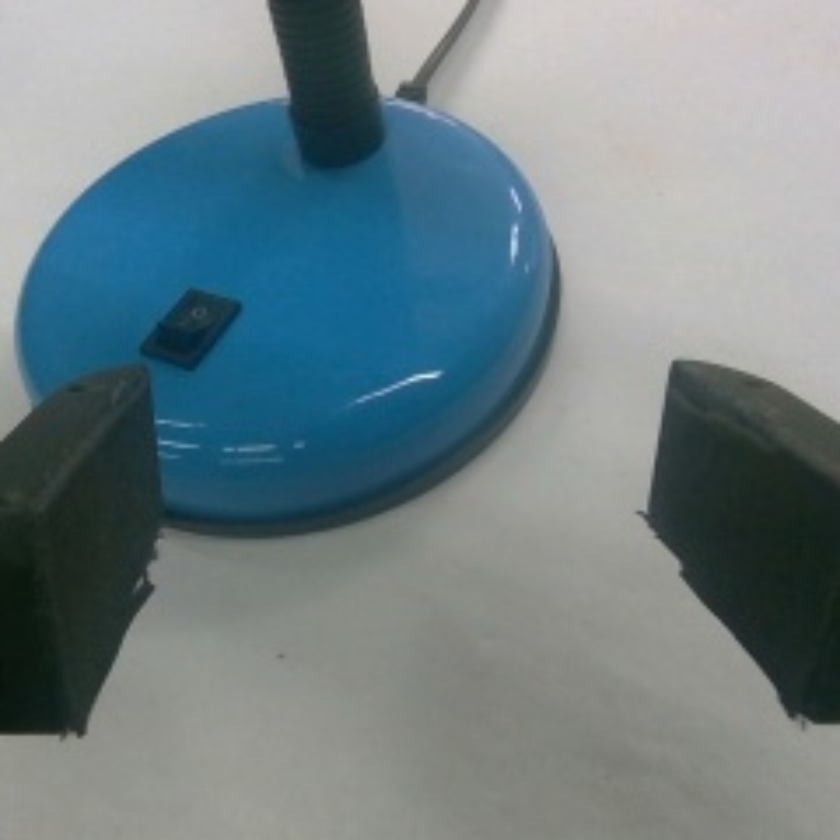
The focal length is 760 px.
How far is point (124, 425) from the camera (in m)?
0.09
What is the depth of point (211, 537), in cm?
17.0
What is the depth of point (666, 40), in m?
0.26
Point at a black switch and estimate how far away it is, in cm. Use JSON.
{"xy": [190, 327], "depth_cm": 17.2}
